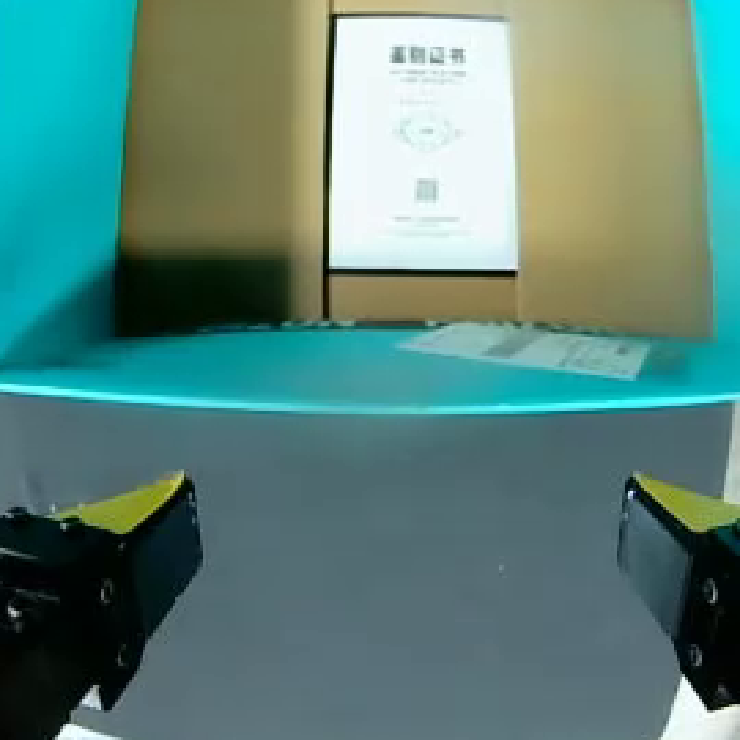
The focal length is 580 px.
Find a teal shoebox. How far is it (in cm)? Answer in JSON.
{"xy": [58, 130], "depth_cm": 26.0}
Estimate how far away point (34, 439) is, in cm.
34.7
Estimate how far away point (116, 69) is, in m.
0.32
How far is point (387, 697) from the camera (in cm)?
35.4
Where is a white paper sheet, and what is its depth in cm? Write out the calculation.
Position in the image: (417, 141)
Edge pixels: (330, 145), (513, 145)
Apparent span = 513 - 330 = 183 px
Actual span ≈ 11.3 cm
Distance = focal length · actual span / apparent span = 580 · 11.3 / 183 = 35.8 cm
